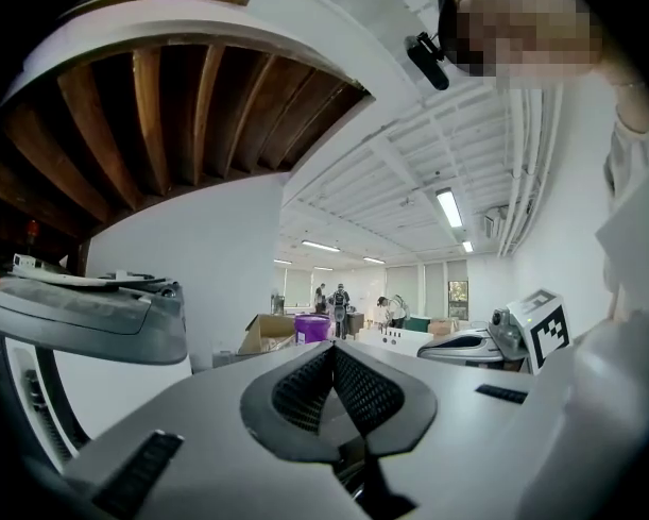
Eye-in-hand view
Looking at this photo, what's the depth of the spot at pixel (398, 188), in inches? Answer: 81.9 in
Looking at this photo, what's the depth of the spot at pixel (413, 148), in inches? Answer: 54.0 in
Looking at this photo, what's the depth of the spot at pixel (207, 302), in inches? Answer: 46.6 in
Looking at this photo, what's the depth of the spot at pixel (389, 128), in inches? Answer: 38.6 in
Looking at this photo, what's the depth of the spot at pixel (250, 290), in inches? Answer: 57.2 in
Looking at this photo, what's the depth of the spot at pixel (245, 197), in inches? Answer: 57.5 in
